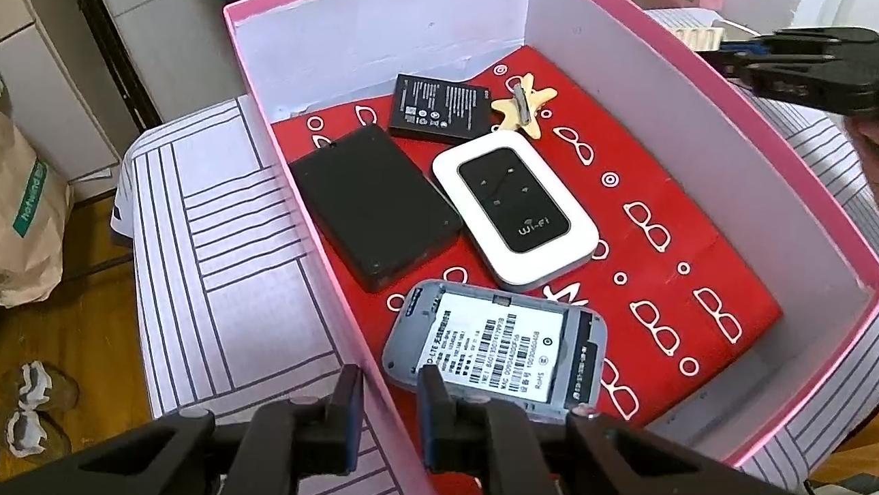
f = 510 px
1. Compared with 35 millimetres, is the small black battery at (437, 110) narrower?
no
2. The location of the pink box at (319, 43): how do I move the small black battery at (437, 110) there, using the camera's left/right, up/down and forward/back? Use millimetres. A rough figure will do.
left 74 millimetres, up 35 millimetres and back 31 millimetres
